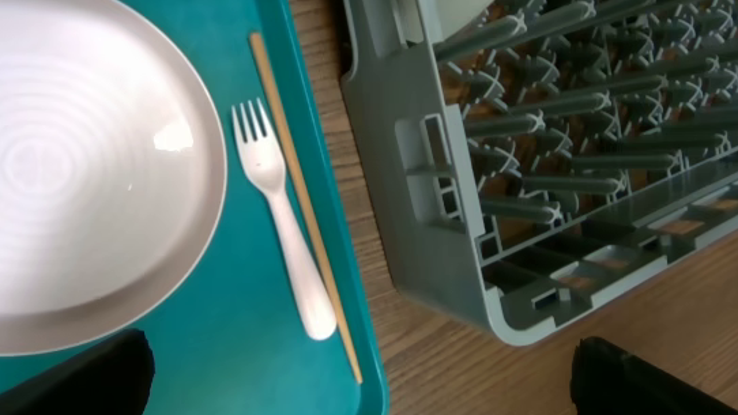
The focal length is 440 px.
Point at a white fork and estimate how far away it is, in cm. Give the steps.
Location: (260, 154)
Edges: (244, 106), (322, 339)
Size in the image = sqrt((322 - 244)^2 + (339 - 106)^2) = 246 px
Physical size ≈ 15.5 cm
Distance = focal length * physical size / size in the image = 440 * 15.5 / 246 = 27.7 cm
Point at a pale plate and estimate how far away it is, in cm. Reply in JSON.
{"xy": [76, 150], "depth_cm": 23.1}
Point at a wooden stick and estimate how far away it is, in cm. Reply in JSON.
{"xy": [258, 44], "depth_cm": 26.1}
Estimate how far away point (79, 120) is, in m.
0.23
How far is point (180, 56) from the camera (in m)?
0.23
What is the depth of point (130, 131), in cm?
24.0
